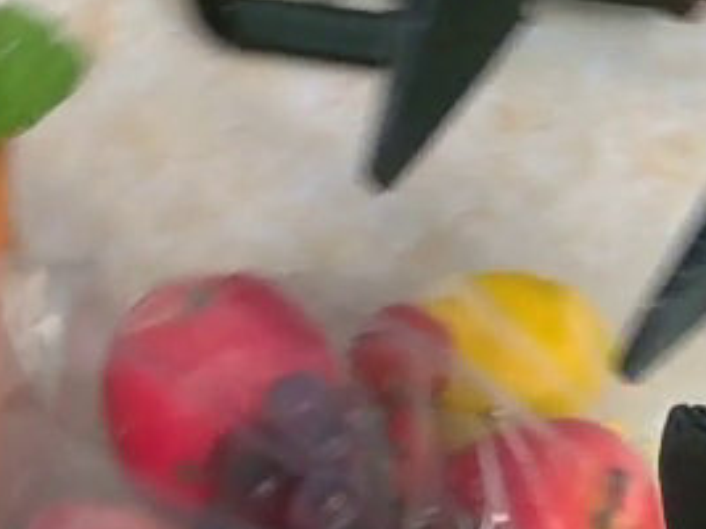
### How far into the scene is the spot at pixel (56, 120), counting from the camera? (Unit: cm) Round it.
Approximately 54 centimetres.

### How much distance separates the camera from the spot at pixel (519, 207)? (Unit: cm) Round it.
Approximately 52 centimetres.

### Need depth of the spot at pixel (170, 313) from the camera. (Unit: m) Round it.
Approximately 0.35 metres.

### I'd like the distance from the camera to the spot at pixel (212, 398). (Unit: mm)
Approximately 333 millimetres.

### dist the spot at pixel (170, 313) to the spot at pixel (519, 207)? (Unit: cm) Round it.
Approximately 22 centimetres.

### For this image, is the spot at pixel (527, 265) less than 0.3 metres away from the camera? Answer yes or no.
No.

